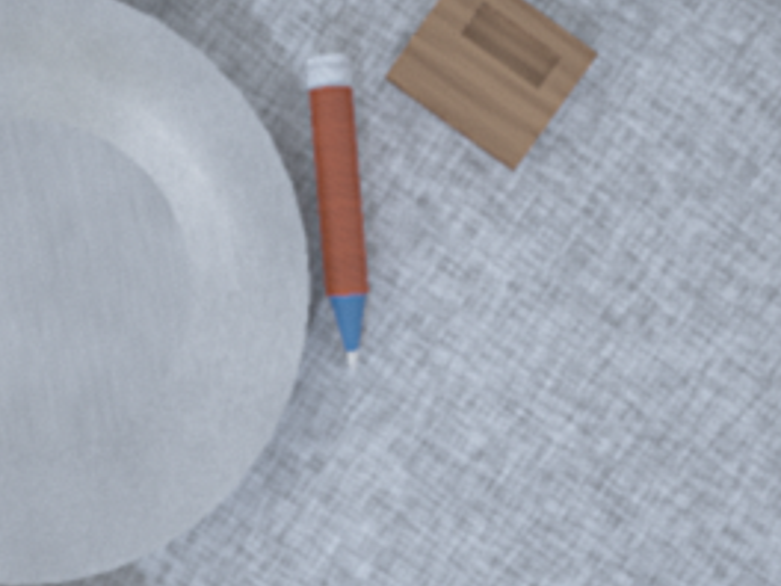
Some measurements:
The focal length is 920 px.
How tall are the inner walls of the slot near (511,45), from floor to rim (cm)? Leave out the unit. 0.6
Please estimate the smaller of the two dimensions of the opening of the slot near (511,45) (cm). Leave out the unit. 1.6
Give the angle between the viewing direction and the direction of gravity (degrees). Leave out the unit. 2
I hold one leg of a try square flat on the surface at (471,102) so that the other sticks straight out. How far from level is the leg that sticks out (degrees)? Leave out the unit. 90
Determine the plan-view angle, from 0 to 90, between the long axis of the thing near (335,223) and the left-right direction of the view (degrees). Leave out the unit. 85
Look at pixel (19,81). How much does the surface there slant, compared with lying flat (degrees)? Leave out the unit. 19
